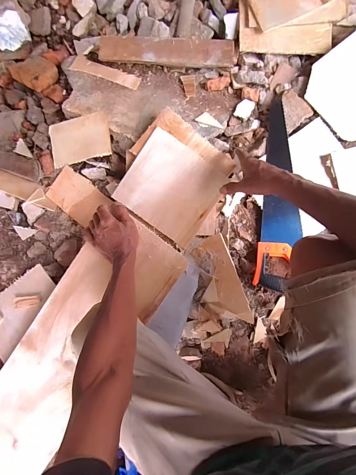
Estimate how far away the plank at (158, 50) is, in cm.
65.4
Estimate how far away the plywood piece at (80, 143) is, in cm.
68.0
